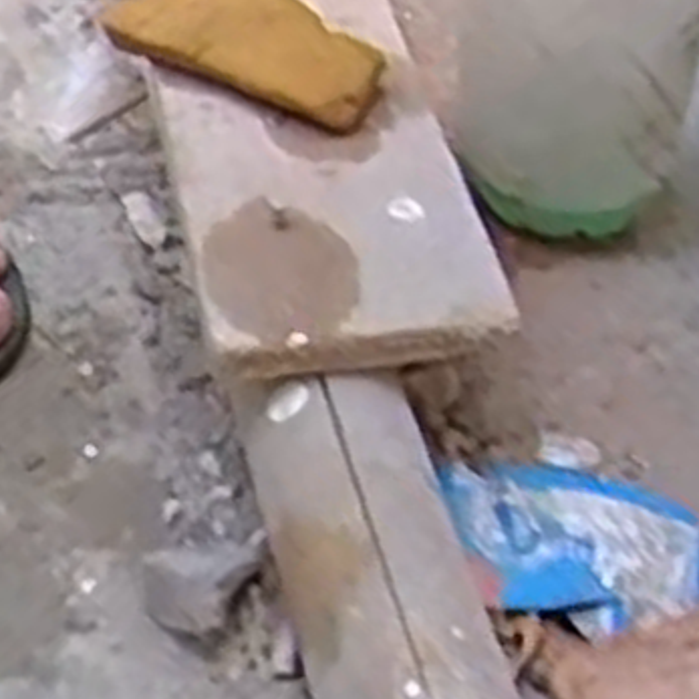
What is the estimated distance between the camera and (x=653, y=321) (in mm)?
582

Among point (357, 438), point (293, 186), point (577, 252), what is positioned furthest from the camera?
point (577, 252)

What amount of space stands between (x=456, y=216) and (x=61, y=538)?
17.3cm

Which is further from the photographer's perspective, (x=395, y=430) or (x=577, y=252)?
(x=577, y=252)

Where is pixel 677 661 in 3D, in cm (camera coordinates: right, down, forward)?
(9.1, 8.6, 42.5)

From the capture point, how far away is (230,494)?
20.44 inches

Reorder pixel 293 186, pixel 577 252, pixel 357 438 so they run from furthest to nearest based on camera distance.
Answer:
pixel 577 252 → pixel 293 186 → pixel 357 438

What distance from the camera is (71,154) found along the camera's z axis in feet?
2.114

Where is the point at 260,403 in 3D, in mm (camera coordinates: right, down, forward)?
(-28, 17, 483)

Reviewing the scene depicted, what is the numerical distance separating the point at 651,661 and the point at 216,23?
0.908ft

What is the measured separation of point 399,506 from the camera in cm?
45.7

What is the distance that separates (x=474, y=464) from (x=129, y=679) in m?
0.136

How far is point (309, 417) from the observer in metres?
0.476

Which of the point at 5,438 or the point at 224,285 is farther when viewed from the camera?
the point at 5,438

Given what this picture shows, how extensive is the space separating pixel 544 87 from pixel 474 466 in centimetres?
14.3

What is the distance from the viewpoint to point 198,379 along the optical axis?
553 millimetres

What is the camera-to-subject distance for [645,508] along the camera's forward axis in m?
0.514

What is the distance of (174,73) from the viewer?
54.9 cm

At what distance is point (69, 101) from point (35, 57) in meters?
0.041

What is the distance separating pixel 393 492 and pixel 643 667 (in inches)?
3.50

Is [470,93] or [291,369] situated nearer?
[291,369]

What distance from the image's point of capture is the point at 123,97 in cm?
66.6

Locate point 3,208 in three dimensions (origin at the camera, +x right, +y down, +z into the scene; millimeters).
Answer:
(-145, -59, 626)
